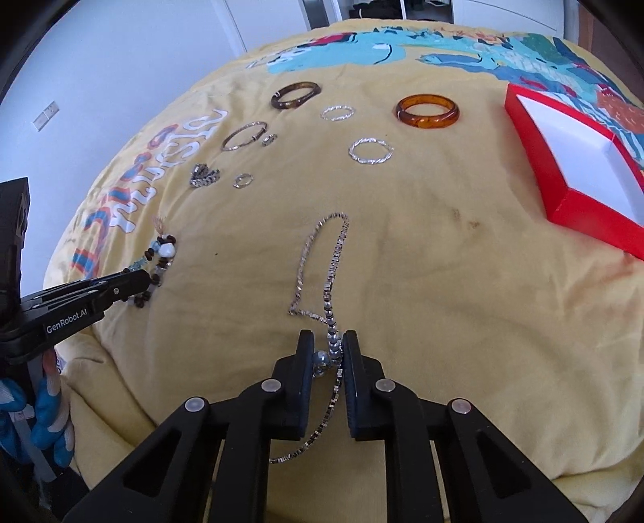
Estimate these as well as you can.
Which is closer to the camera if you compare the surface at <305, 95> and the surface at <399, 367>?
surface at <399, 367>
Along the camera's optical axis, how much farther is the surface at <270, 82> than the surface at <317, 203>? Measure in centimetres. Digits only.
17.7
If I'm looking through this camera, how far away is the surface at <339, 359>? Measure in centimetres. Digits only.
11.4
